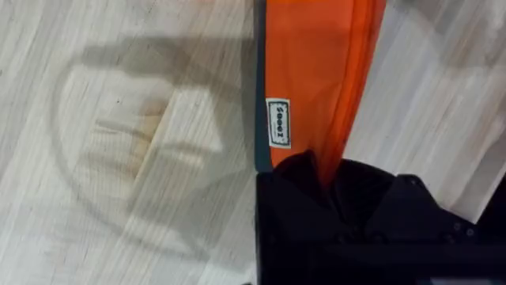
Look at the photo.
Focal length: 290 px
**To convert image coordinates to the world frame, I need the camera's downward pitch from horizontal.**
around 75°

